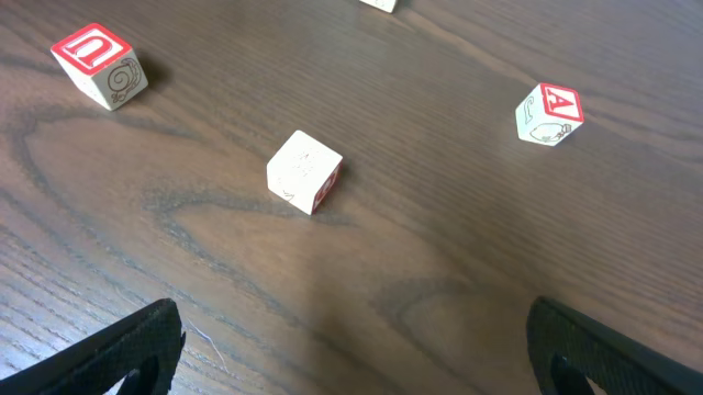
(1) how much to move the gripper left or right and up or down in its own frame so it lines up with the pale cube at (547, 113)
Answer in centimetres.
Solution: Right 13.3 cm; up 2.3 cm.
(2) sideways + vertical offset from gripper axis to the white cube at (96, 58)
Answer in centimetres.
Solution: Left 14.0 cm; up 5.9 cm.
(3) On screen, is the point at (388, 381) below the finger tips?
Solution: Yes.
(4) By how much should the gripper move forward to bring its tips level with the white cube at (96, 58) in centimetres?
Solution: Approximately 13.5 cm.
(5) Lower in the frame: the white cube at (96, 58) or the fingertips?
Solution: The fingertips.
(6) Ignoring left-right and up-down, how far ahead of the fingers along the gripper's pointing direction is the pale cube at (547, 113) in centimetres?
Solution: Approximately 17.0 cm.
